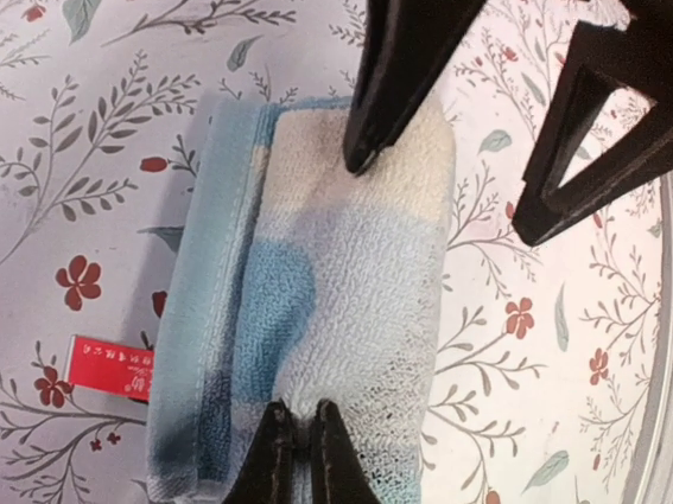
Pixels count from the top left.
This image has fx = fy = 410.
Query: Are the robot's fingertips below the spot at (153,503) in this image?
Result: No.
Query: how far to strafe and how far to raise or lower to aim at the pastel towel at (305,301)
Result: Right by 0.0 inches, up by 1.2 inches.
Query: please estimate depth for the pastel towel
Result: 3.6 inches.
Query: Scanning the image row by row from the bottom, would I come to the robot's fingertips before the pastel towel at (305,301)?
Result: Yes.
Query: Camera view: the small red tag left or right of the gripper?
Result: Left.
